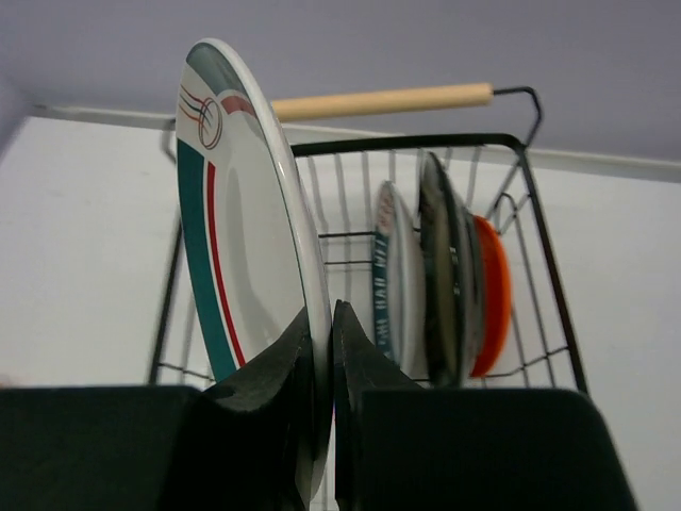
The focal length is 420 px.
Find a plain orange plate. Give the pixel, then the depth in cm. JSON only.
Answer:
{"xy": [493, 293], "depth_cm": 31.5}

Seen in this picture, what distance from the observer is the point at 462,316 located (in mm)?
267

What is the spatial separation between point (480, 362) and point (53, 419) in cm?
32.8

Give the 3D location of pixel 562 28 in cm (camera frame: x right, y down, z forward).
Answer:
(21.1, -22.1, 39.9)

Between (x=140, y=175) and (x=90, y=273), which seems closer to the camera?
(x=90, y=273)

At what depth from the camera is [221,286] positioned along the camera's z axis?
0.856ft

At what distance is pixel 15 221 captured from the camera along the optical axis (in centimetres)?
59.4

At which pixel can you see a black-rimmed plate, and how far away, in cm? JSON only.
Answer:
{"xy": [439, 266], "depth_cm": 29.0}

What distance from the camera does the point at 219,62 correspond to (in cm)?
16.0

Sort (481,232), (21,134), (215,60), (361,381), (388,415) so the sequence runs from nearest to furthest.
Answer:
1. (388,415)
2. (361,381)
3. (215,60)
4. (481,232)
5. (21,134)

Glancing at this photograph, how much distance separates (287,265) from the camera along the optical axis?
194mm

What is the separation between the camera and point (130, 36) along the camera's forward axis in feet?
1.668

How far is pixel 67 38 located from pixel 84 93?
10.3 centimetres

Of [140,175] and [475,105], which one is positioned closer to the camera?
[475,105]

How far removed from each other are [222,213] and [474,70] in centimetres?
35.6

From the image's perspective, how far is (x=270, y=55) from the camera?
0.496 m

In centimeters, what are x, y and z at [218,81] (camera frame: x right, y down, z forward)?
(-5.3, -7.5, 17.8)

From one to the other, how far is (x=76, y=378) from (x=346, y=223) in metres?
0.366

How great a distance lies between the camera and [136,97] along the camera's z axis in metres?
0.610
